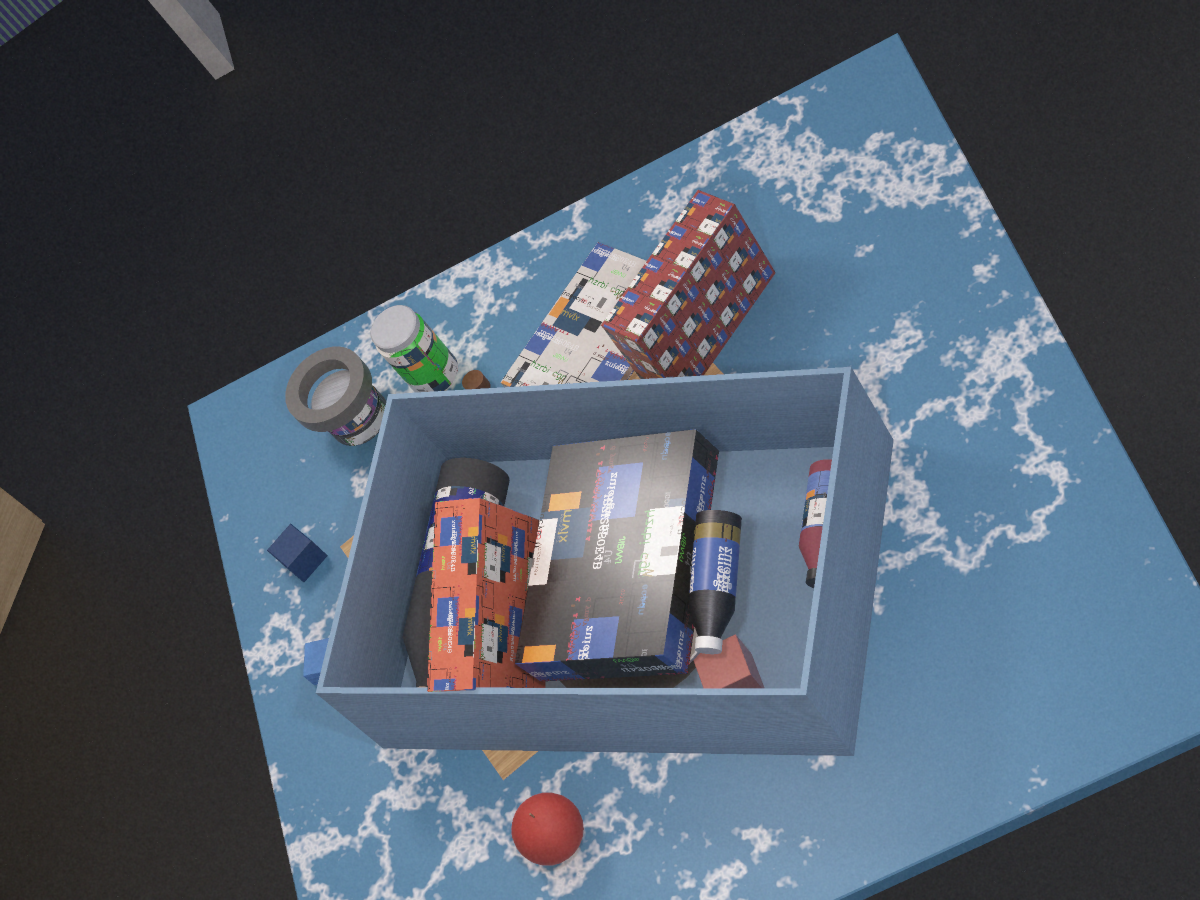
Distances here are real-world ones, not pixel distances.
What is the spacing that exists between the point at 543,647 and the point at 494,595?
83 mm

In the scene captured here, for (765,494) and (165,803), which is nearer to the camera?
(765,494)

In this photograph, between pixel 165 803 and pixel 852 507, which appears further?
pixel 165 803

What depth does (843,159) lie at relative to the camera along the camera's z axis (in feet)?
9.60

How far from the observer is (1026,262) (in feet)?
12.64

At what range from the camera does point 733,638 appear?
2.57 m

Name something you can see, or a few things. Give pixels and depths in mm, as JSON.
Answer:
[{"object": "box", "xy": [479, 595], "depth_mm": 2563}]

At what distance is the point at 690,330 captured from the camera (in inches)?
109.58

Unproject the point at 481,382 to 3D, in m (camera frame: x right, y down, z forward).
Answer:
(-0.154, -0.088, 2.949)

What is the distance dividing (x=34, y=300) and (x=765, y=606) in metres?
2.61

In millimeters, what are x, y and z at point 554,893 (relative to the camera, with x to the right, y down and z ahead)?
(-52, 503, 2568)

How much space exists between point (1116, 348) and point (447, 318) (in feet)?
4.04

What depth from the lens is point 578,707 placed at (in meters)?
2.52

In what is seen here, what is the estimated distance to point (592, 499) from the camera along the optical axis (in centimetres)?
263.1

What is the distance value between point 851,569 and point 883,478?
16.4 centimetres

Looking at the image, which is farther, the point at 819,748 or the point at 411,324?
the point at 411,324

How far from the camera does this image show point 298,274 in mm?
4520

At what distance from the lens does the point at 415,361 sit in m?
2.93
